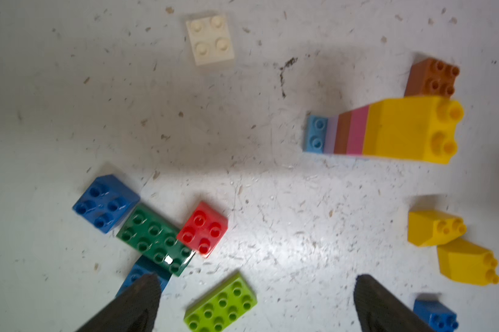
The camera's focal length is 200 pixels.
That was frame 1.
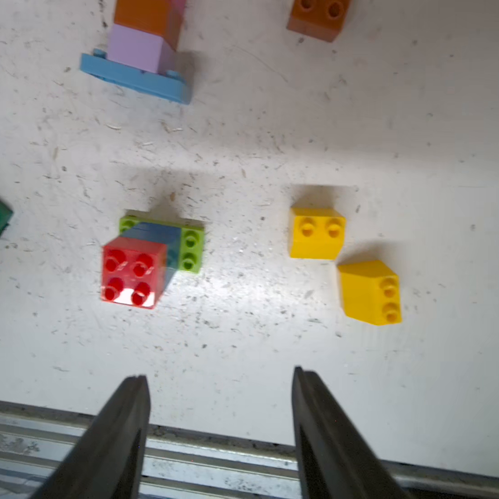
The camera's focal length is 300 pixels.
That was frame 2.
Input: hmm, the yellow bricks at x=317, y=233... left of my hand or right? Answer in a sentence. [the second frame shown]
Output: For the yellow bricks at x=317, y=233, it's right.
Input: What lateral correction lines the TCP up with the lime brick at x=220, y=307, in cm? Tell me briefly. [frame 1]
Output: Looks like 3.3 centimeters to the left.
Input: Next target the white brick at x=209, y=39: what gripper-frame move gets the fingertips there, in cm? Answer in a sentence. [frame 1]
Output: That's 3.6 centimeters to the left, 10.2 centimeters up and 12.1 centimeters forward.
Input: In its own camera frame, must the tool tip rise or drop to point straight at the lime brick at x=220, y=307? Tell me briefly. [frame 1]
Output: Should be down.
